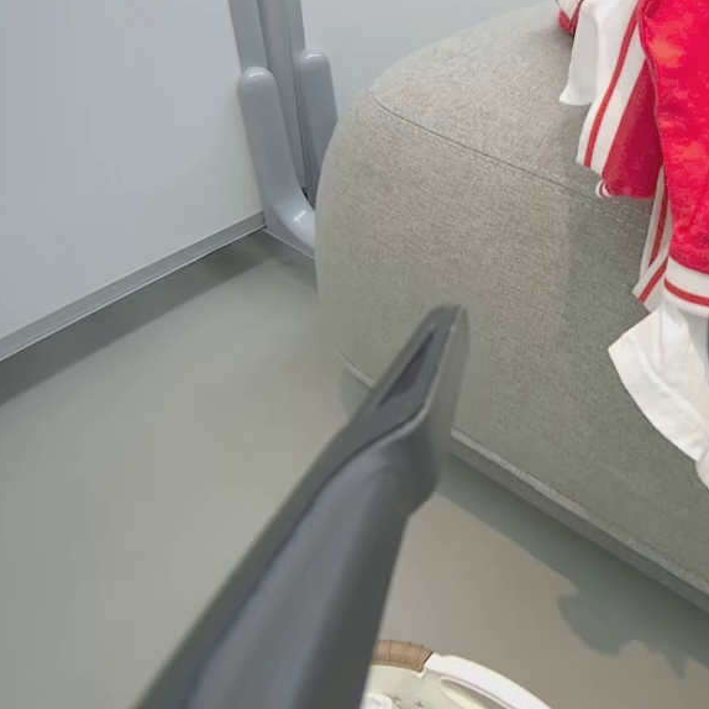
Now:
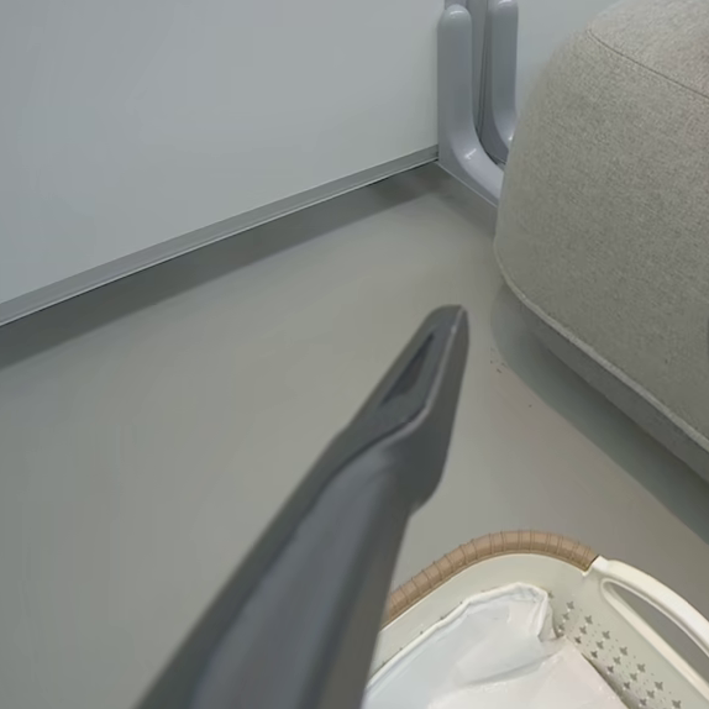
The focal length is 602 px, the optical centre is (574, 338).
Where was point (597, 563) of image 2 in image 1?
[430, 662]
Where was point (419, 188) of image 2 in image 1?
[256, 255]
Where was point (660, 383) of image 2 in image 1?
[500, 441]
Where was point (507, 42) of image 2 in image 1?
[322, 97]
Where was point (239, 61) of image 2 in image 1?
[4, 158]
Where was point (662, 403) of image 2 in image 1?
[507, 459]
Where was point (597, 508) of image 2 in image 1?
[468, 571]
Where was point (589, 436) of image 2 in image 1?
[455, 496]
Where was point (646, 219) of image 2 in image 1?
[449, 283]
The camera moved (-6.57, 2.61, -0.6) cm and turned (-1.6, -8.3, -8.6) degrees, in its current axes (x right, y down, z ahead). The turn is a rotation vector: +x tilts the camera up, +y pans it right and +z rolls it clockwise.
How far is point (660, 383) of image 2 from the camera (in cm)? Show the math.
Match in image 1: (500, 441)
Lens distortion: small
Corrected for the turn = (500, 441) rotated by (1.6, 8.3, 8.6) degrees = (574, 417)
Disparity in x = 574 - 660 = -86 px
Pixels from centre = 574 - 574 = 0 px
Depth = (focal length * move right - pixels from centre * move ahead) / disparity = (602 * (-6.57) - 0 * (-0.6)) / (-86) = (-3955.14 - 0) / (-86) = -3955.14 / (-86) = 46.0 cm
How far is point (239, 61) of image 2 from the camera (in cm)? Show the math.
Match in image 1: (4, 158)
Lens distortion: too large to triangulate
Estimated depth: about 52.3 cm
